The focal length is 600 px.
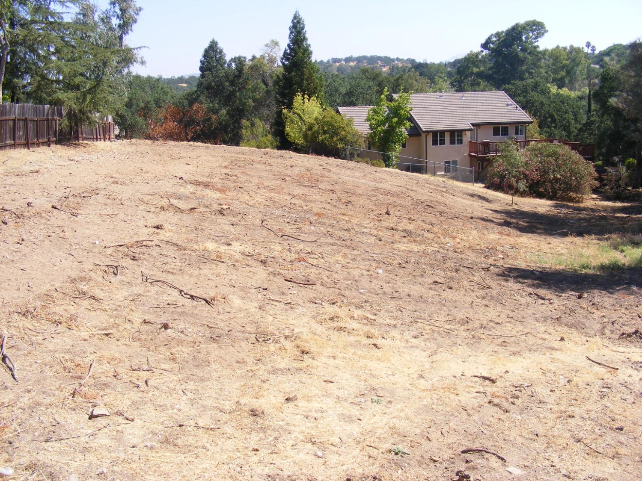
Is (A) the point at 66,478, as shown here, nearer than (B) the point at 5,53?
Yes

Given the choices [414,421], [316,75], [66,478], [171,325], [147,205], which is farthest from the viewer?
[316,75]

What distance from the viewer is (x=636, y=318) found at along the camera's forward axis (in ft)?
34.0

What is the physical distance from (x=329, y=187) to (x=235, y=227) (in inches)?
245

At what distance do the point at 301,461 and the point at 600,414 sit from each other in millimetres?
3524

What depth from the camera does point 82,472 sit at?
194 inches

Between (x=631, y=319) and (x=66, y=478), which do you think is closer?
(x=66, y=478)

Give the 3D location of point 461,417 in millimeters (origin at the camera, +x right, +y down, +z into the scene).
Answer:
(1517, 1912, 6516)

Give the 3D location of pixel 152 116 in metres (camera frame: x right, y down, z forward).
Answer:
(-16.77, -12.40, 60.12)

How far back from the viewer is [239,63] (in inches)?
2510

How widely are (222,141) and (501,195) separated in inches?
1497

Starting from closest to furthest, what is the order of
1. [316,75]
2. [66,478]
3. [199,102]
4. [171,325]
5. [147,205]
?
[66,478] → [171,325] → [147,205] → [316,75] → [199,102]

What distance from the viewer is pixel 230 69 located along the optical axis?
63.0 meters

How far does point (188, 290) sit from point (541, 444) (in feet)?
18.6

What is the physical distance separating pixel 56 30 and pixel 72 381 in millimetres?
18326

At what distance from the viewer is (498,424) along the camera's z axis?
21.0 feet

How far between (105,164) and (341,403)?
42.7ft

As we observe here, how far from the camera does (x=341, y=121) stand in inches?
1213

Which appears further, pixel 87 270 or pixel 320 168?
pixel 320 168

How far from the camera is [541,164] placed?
3059 cm

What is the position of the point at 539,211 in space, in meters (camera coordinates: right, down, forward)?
(8.86, -1.16, 24.48)

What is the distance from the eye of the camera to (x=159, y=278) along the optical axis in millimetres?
9719

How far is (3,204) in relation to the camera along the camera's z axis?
12234mm
